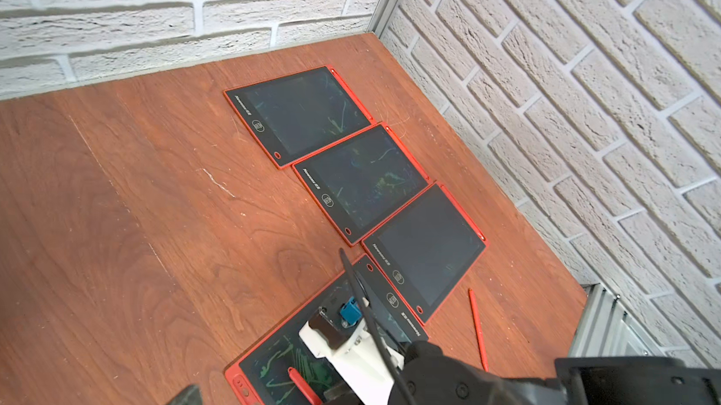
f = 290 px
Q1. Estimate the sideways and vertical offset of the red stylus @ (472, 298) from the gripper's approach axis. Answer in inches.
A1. You'd move 7.5 inches to the right and 8.3 inches down.

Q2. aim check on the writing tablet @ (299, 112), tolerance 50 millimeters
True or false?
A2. False

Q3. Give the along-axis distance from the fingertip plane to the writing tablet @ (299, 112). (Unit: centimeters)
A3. 42.9 centimeters ahead.

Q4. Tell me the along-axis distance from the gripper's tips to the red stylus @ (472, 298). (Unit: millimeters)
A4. Roughly 292 millimeters ahead of the tips.

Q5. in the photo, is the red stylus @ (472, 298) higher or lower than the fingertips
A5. The red stylus @ (472, 298) is higher in the photo.

